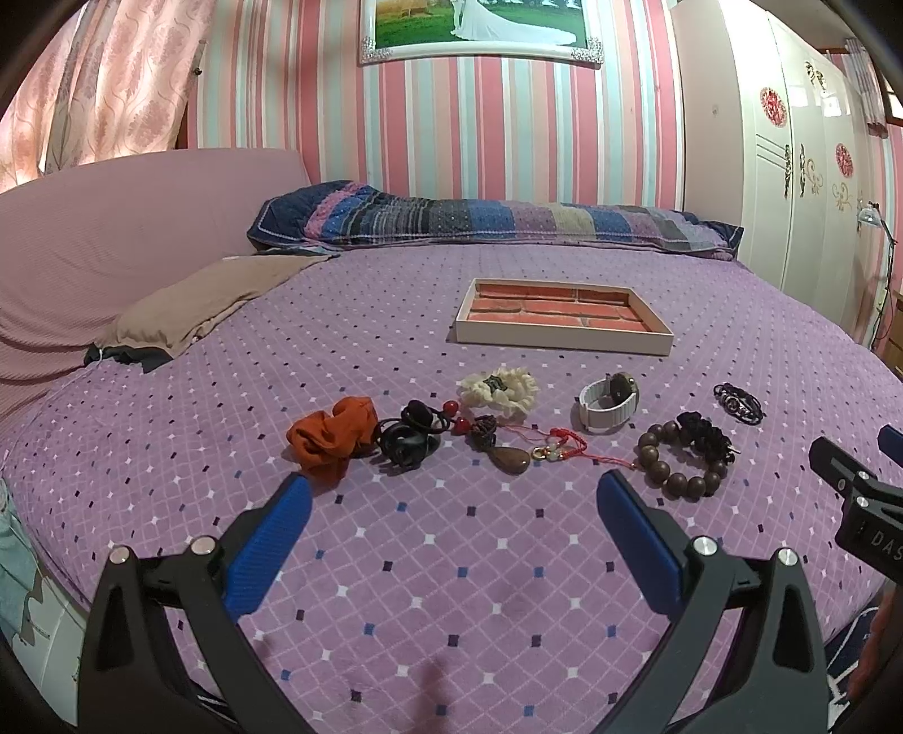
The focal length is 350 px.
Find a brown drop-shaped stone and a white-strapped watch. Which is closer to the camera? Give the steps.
Brown drop-shaped stone: at (509, 459), depth ≈ 28.1 cm
White-strapped watch: at (613, 393), depth ≈ 35.7 cm
Compare the depths: 28.1 < 35.7
Answer: brown drop-shaped stone
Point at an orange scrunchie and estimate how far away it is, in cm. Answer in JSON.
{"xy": [324, 442], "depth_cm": 24.2}
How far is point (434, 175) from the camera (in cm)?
168.9
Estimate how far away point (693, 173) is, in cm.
139.0
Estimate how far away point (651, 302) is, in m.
0.66
